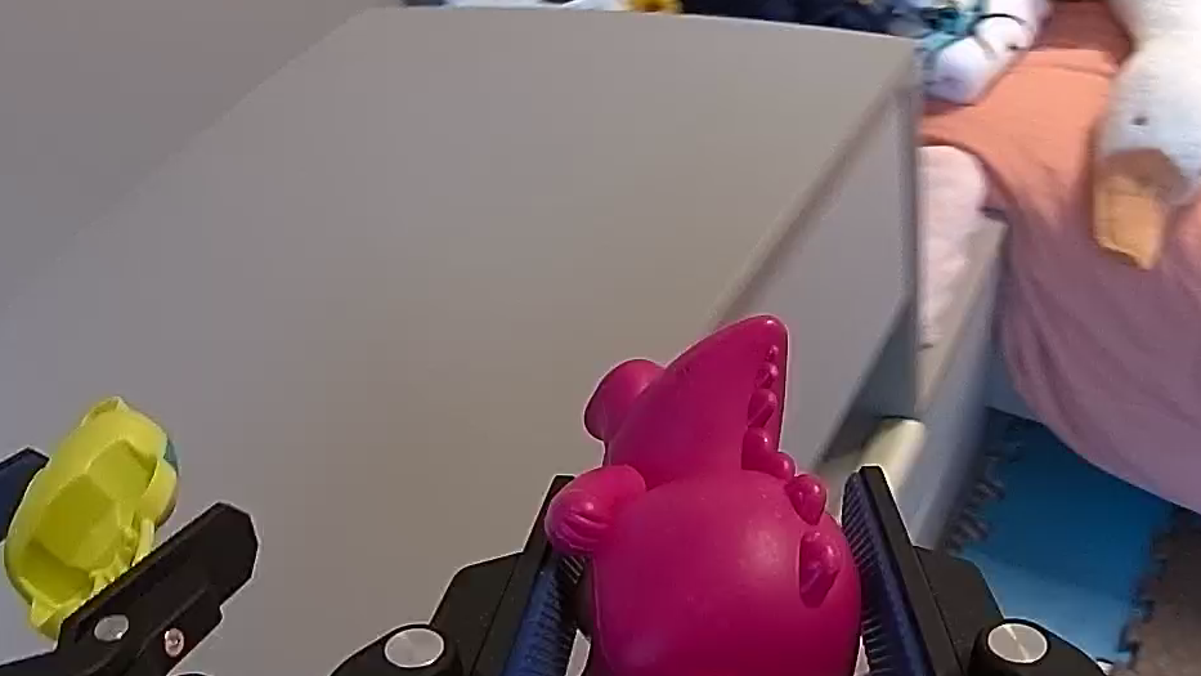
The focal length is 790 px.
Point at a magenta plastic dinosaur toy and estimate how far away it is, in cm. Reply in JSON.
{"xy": [720, 599], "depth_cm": 8.5}
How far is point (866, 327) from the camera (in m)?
0.440
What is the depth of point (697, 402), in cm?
11.0
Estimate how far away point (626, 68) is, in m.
0.421
